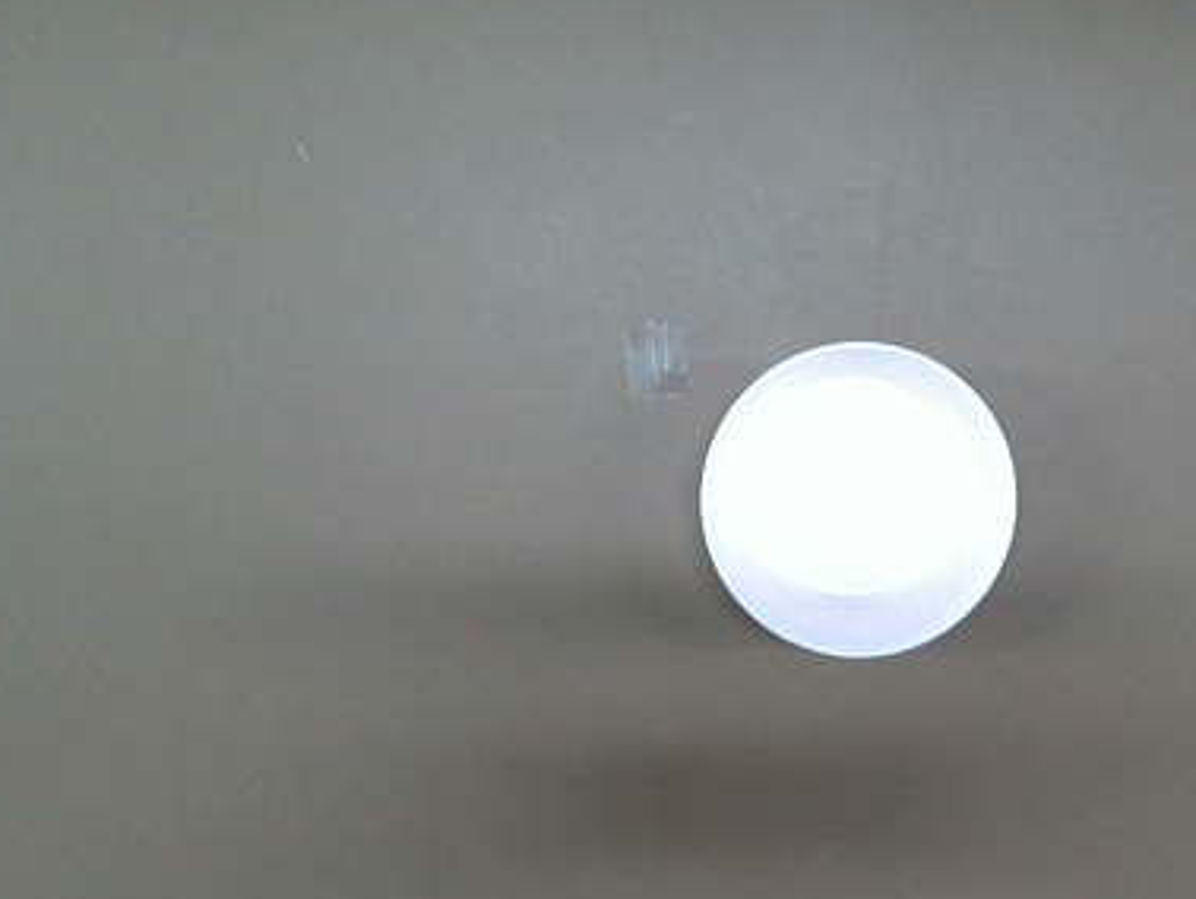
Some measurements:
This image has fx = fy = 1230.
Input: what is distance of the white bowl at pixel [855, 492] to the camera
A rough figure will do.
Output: The white bowl at pixel [855, 492] sits about 51 centimeters away.
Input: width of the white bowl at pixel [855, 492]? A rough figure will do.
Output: 12 centimeters wide.
